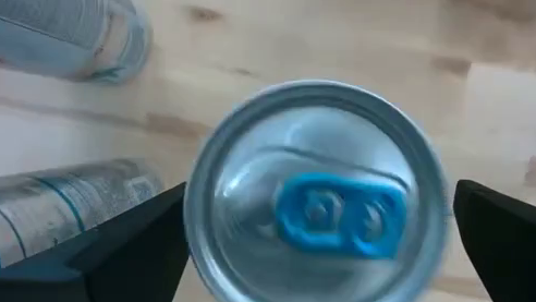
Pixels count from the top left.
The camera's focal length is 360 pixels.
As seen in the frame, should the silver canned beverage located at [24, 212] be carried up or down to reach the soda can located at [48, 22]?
up
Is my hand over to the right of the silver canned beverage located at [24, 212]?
yes
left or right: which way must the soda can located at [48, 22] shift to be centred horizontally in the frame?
right
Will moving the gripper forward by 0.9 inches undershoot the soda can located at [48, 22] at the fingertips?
yes
